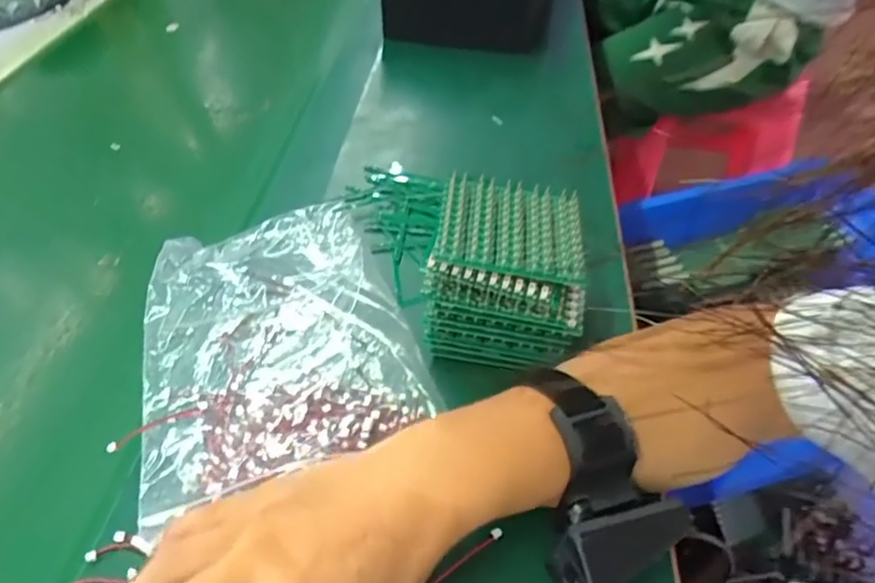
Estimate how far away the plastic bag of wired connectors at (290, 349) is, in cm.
41.1
